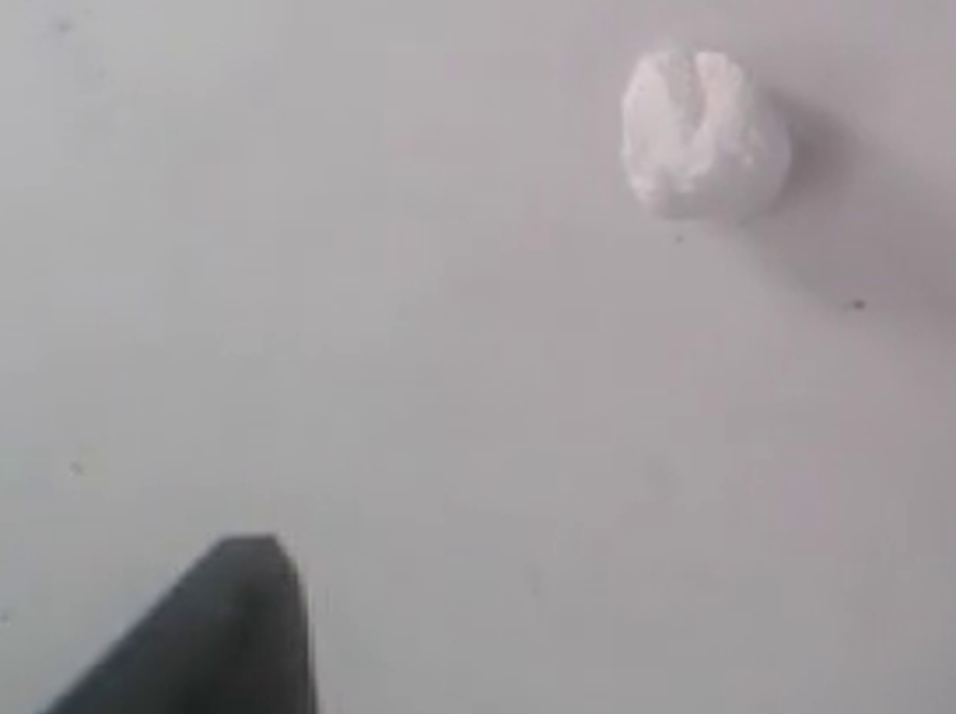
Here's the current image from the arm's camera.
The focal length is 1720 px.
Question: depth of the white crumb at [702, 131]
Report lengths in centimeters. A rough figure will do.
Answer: 20 cm

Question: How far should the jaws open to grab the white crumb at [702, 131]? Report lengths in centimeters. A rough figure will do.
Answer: 2 cm

